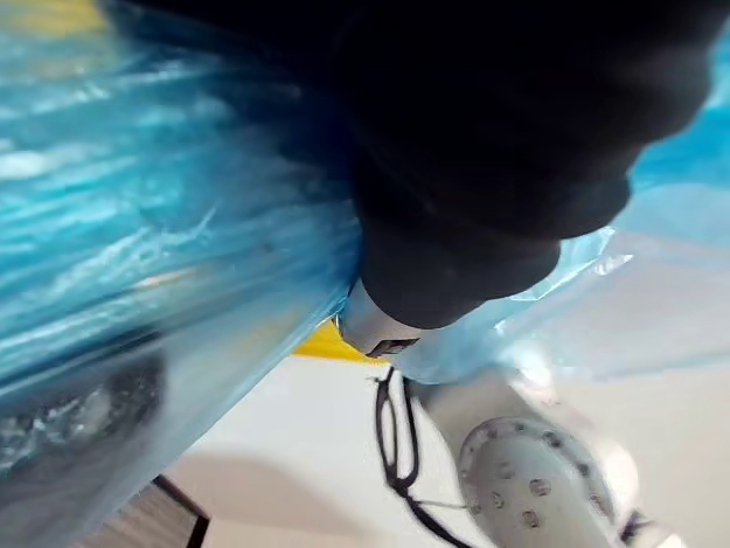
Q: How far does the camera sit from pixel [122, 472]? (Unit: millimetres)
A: 86 mm
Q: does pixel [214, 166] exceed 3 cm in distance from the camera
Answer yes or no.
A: yes
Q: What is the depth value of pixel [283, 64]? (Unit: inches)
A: 2.7 in
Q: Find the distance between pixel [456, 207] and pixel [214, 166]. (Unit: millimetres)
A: 48 mm
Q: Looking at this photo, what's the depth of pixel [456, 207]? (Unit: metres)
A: 0.071 m
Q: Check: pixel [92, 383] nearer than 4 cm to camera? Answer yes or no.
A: no
